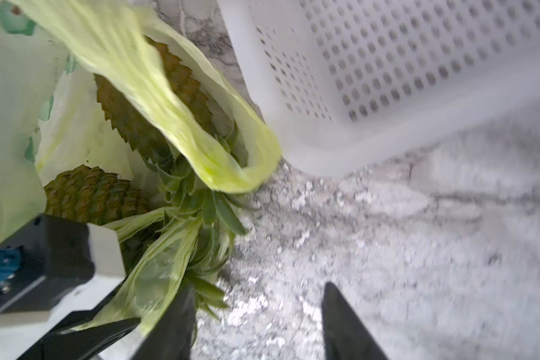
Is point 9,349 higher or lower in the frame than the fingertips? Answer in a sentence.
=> Point 9,349 is lower in the frame.
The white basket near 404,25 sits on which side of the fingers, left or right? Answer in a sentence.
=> In the photo, the white basket near 404,25 is found to the right of the gripper.
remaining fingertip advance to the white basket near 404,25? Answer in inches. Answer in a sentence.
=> The forward distance from the fingertips along the gripper's axis to the white basket near 404,25 is 8.0 in.
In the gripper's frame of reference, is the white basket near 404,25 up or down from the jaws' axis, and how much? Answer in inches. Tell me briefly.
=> Move the gripper 2.9 in up.
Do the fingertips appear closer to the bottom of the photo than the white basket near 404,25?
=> Yes.
